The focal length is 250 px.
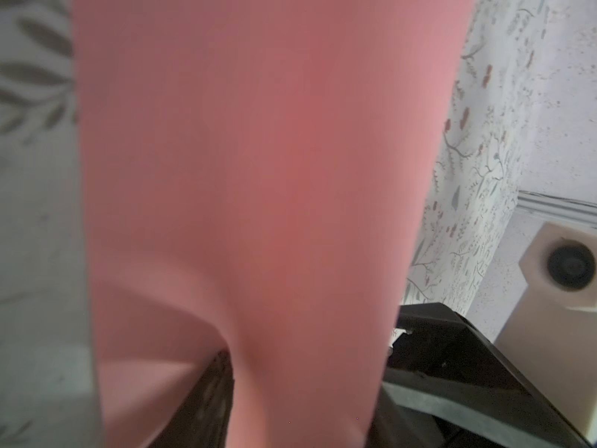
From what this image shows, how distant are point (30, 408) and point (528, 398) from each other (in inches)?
6.83

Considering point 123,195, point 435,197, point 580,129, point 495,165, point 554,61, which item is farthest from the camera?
point 580,129

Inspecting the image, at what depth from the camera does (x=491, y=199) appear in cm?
38.9

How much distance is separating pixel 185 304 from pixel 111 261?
2.3cm

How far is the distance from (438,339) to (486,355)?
0.023 metres

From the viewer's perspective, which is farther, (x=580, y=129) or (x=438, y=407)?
(x=580, y=129)

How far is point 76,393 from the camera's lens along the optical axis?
61 mm

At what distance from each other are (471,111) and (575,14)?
0.859ft

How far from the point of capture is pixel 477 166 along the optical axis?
0.884 feet

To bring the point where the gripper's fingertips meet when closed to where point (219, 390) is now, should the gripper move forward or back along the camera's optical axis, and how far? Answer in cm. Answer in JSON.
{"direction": "back", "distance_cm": 1.9}

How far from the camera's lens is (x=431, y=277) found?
28.0 cm

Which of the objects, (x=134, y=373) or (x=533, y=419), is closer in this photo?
(x=134, y=373)

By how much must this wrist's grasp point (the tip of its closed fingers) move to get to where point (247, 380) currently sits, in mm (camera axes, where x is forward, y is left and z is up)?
(1, 15, -6)

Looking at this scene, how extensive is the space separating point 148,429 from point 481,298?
2.736 ft

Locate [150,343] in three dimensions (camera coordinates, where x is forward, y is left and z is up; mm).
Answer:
(69, 42, -31)

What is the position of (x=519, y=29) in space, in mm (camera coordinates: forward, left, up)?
(225, -192, 158)

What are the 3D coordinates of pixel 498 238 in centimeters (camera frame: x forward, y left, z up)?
(63.1, -48.7, -3.4)

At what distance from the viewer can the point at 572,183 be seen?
57.8cm

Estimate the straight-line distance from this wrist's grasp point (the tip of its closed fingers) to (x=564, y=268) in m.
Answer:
0.138

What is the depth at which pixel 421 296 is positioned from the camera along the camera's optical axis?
278mm

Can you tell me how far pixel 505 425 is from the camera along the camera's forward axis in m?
0.098

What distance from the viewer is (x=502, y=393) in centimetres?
11.1

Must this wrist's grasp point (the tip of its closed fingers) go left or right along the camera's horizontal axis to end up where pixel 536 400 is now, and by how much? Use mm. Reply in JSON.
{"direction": "right", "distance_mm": 107}

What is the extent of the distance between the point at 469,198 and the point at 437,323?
0.633ft

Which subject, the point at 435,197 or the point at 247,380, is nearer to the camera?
the point at 247,380

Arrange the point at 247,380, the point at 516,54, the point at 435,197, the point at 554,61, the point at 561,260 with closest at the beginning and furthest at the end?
the point at 247,380, the point at 561,260, the point at 435,197, the point at 516,54, the point at 554,61

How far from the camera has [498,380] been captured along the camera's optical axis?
0.427 feet
